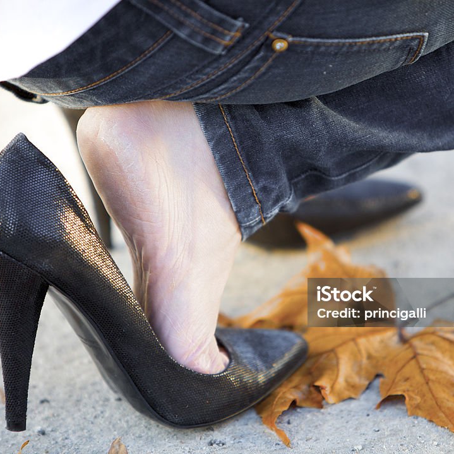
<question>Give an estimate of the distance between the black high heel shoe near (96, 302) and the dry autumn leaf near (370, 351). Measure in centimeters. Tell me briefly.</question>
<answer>My estimate is 23.4 centimetres.</answer>
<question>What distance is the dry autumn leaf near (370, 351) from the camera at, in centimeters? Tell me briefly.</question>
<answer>I'd say 69.7 centimetres.</answer>
